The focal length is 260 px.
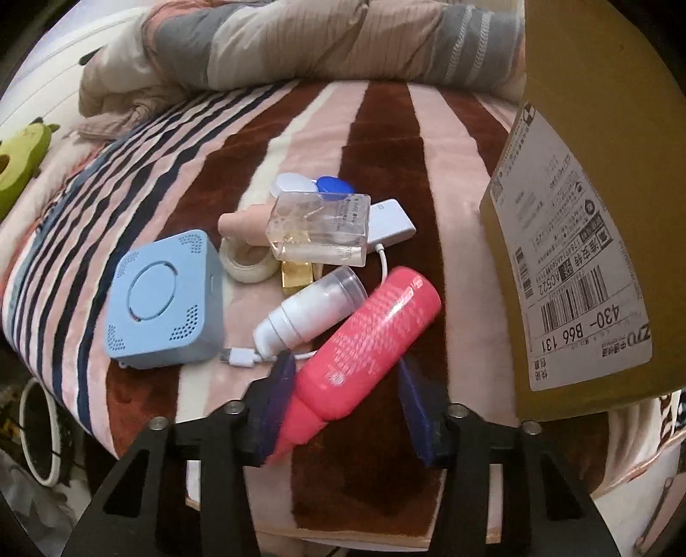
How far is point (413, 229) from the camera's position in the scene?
156 millimetres

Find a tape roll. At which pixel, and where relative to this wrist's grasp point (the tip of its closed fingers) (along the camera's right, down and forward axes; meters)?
[249, 264], offset (-0.059, -0.054, 0.028)

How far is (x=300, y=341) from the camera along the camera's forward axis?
0.131m

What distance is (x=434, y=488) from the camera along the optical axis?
9.5 cm

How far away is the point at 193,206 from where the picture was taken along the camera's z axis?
19.8 centimetres

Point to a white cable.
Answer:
(240, 356)

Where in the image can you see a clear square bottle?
(320, 229)

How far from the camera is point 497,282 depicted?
0.472ft

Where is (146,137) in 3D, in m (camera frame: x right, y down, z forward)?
(-0.400, -0.317, 0.357)

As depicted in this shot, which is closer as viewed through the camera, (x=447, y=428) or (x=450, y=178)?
(x=447, y=428)

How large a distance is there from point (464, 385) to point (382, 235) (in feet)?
0.315

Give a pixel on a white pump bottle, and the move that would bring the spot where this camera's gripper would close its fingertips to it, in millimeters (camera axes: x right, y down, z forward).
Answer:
[309, 311], offset (-17, -27, -1)

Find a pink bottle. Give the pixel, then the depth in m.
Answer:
(369, 339), 0.109 m

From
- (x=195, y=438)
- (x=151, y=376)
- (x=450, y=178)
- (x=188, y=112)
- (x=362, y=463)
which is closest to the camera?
(x=195, y=438)

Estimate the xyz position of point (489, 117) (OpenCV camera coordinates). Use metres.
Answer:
(0.222, -0.264, 0.287)

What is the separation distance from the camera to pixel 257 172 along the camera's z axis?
0.213 m

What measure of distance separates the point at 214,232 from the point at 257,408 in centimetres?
14.7

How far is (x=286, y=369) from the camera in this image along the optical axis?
0.103 metres

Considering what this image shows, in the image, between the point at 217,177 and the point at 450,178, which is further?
the point at 217,177

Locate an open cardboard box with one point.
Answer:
(600,193)

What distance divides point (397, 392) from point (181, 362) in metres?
0.120

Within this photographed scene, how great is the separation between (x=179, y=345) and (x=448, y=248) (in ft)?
0.541

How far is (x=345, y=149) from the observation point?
217mm
